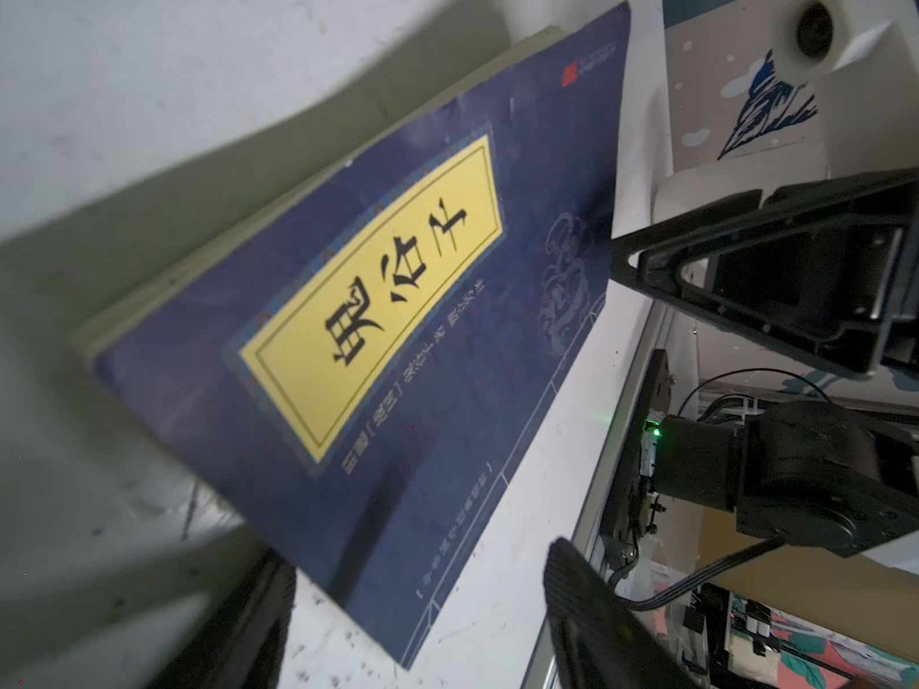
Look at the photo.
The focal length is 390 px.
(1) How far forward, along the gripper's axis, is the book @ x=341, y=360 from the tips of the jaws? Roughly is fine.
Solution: 0.01 m
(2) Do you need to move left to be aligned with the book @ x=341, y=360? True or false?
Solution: True
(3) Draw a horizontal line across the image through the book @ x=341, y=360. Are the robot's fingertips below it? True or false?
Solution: True
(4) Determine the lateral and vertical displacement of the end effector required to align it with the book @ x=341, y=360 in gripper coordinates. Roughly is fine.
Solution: 0.02 m left; 0.05 m up
